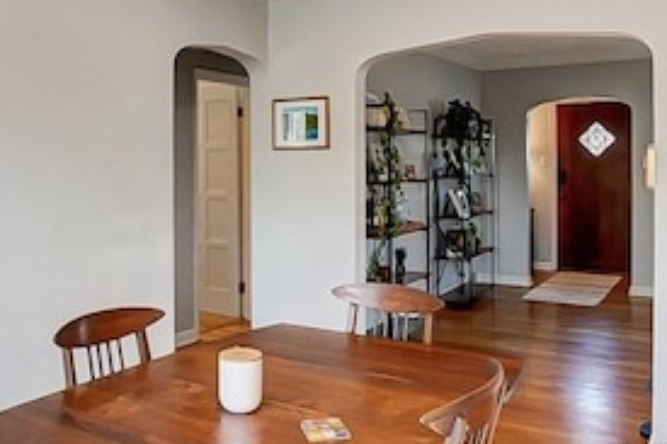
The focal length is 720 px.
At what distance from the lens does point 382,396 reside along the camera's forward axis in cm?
197

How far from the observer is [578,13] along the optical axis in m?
3.50

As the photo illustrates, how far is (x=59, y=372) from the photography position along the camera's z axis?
3.07 metres

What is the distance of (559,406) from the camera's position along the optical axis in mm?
4251

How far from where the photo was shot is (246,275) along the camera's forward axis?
19.7ft

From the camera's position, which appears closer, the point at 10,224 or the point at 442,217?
the point at 10,224

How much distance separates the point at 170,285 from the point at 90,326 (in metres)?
1.52

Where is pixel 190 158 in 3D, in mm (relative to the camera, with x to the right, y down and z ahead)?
(-1095, -482, 5335)

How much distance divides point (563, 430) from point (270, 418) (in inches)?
99.8

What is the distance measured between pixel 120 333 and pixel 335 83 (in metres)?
2.30

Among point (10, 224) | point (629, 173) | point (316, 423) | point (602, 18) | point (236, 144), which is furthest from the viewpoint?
point (629, 173)

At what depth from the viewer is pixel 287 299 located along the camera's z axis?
436 centimetres

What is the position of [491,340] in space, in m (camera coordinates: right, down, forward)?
(1.18, 0.89, 5.77)

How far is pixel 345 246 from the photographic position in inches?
164

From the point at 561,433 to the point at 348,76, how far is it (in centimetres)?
218

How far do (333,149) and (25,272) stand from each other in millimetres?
1924

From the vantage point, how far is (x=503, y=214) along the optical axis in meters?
8.54

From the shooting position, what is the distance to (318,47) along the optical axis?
13.8 feet

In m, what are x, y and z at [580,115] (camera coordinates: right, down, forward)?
(3.12, -1.40, 9.56)

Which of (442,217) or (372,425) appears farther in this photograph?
(442,217)

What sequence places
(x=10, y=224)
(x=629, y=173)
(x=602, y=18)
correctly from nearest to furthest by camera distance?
(x=10, y=224) → (x=602, y=18) → (x=629, y=173)

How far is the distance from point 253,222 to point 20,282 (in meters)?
1.81

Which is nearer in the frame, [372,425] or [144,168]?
[372,425]
